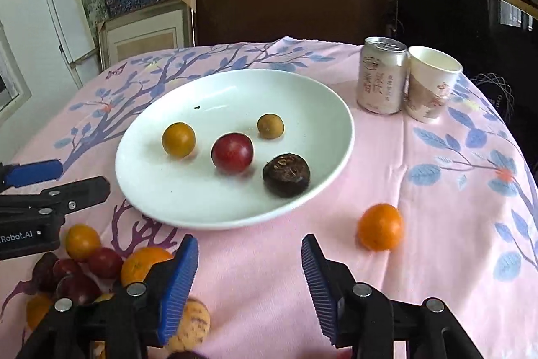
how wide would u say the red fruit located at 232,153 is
3.9 centimeters
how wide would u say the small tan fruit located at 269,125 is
3.0 centimeters
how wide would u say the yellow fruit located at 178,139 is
3.7 centimeters
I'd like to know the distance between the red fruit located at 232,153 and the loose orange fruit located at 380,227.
14.0 centimeters
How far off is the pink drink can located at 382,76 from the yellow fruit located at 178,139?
24.3 centimeters
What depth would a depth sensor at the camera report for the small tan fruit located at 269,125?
27.1 centimeters
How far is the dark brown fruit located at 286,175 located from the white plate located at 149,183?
14.2 centimeters
